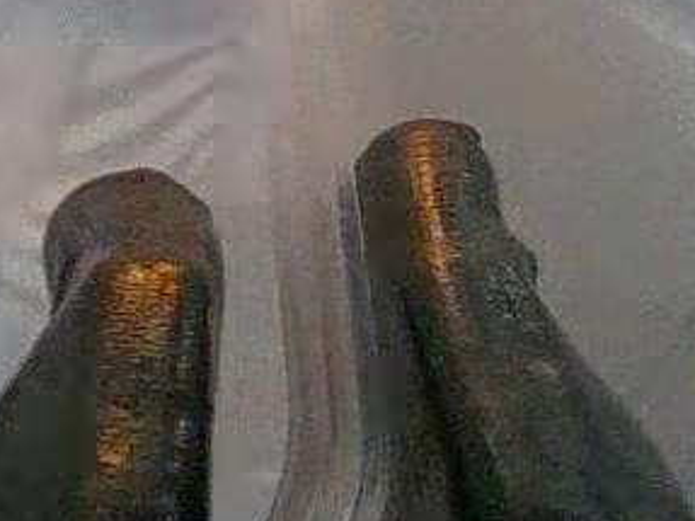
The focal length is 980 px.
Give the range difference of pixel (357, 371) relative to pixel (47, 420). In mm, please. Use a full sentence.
Along the optical axis, pixel (357, 371) lies beyond pixel (47, 420) by 27 millimetres.

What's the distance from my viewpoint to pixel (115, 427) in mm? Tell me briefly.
The distance from the camera to pixel (115, 427) is 62 millimetres.

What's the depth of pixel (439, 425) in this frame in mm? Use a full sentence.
The estimated depth of pixel (439, 425) from the camera is 67 millimetres.

